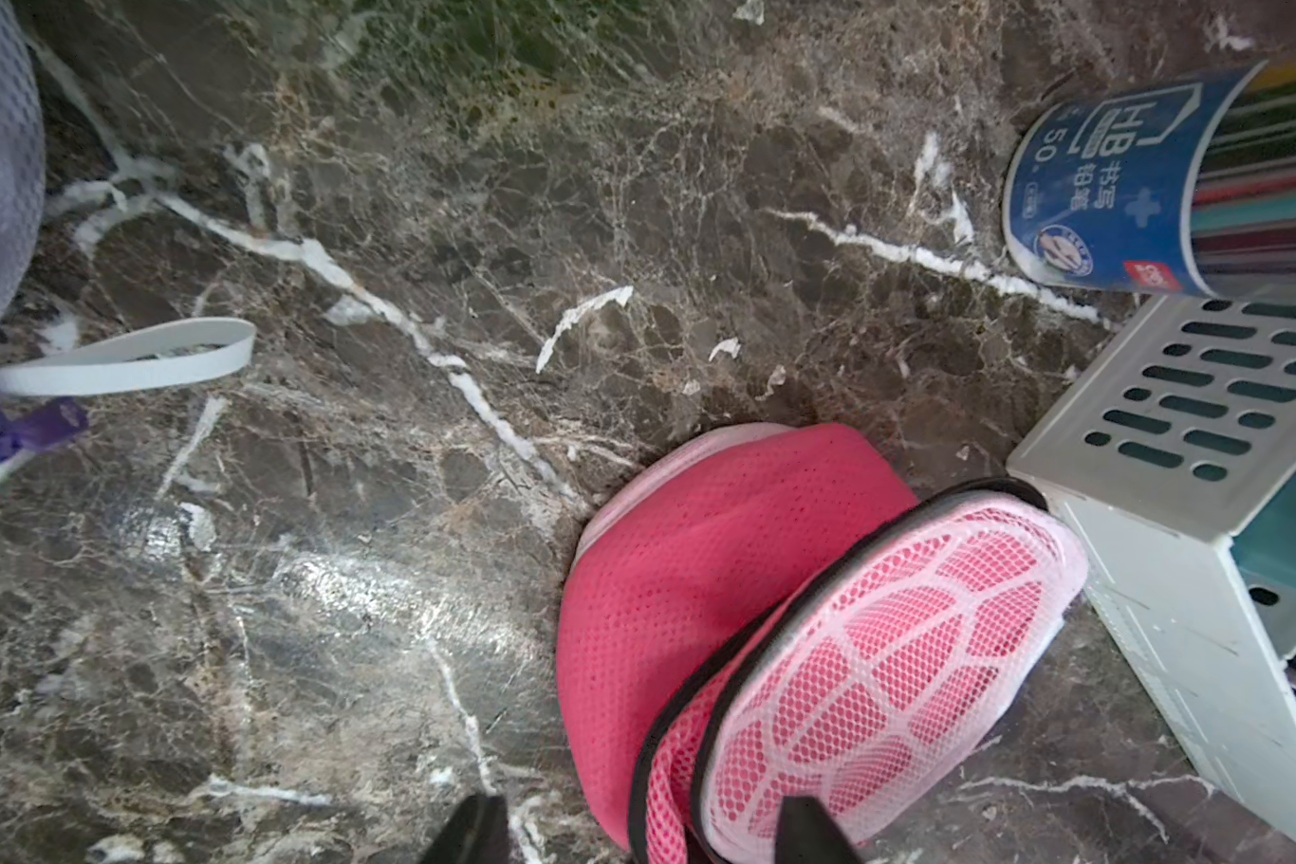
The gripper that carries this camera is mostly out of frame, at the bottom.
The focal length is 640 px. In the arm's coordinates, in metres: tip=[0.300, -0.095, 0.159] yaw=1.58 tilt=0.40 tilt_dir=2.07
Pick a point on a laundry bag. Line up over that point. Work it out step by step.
Laundry bag: pixel (810, 629)
Spot straight below the gripper: (498, 504)
Gap right in the image ≈ 0.065 m
Gap up in the image ≈ -0.009 m
Image right, in the arm's axes = (cos(yaw), sin(yaw)) = (cos(1.58), sin(1.58)) = (-0.009, 1.000)
Image up, in the arm's axes = (-sin(yaw), cos(yaw)) = (-1.000, -0.009)
Move = gap right × image right + gap up × image up = 0.065 × (-0.009, 1.000) + (-0.009) × (-1.000, -0.009) = (0.008, 0.065) m
Target = tip + move = (0.300, -0.095) + (0.008, 0.065) = (0.308, -0.030) m
Length of the move = √(0.008² + 0.065²) = 0.065 m
Lined up to begin with (within 0.02 m)? 0.065 ≥ 0.02, so no
